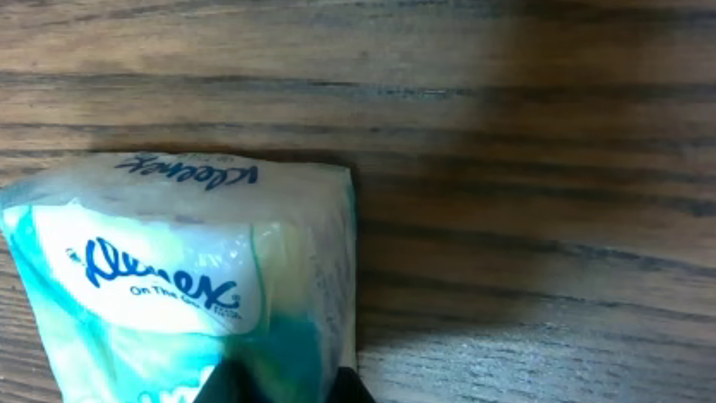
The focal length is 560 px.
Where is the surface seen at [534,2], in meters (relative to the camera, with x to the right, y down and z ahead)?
(0.023, -0.026, 0.076)

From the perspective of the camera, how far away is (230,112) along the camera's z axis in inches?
3.62

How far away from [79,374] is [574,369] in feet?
0.28

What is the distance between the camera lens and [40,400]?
0.14 m

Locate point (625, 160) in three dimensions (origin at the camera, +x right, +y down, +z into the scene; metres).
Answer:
(0.037, -0.006, 0.082)

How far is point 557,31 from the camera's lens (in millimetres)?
77

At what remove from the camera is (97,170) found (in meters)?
0.09

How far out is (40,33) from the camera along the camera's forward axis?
0.09 metres

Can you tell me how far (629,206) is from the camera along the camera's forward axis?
84 millimetres

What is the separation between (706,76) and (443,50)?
33mm

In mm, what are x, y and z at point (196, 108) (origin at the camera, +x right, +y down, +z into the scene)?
(-28, -16, 93)

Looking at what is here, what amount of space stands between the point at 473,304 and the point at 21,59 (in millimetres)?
93

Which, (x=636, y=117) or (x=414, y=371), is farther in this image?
(x=414, y=371)

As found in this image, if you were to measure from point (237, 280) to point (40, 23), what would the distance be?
60mm

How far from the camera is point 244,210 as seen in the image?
3.17 inches

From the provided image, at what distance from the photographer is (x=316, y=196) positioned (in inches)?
3.35

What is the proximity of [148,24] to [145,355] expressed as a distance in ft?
0.18

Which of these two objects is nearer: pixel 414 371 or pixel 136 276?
pixel 136 276

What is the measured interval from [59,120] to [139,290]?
0.135 ft

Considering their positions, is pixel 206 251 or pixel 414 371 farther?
pixel 414 371

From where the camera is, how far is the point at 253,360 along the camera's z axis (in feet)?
0.27
